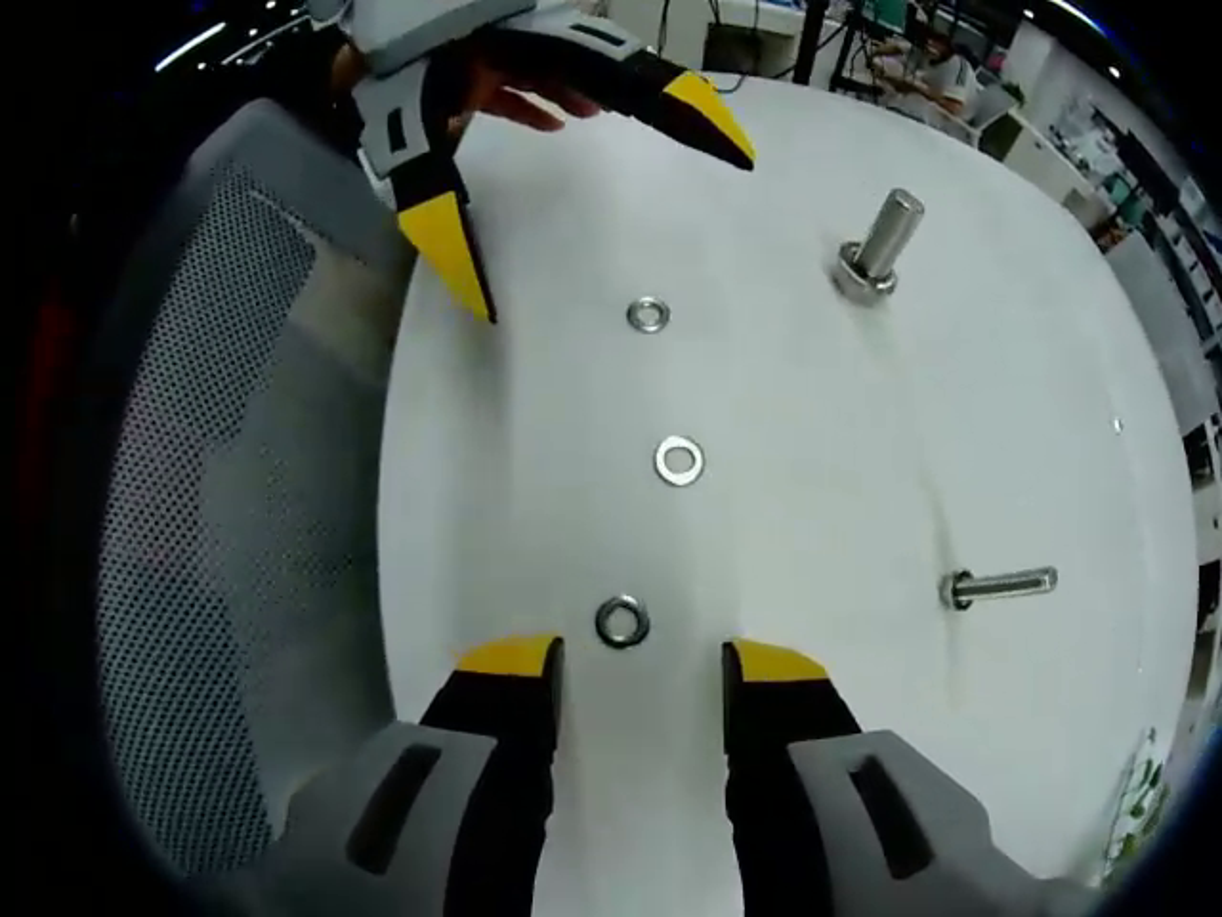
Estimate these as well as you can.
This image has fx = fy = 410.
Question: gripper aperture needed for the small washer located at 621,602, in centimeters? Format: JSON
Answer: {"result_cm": 1.9}

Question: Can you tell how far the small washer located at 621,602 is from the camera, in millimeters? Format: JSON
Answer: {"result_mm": 138}

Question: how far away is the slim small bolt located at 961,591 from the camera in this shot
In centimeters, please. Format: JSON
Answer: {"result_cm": 12.3}

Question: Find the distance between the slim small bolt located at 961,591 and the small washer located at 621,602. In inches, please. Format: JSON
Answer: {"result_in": 5.8}

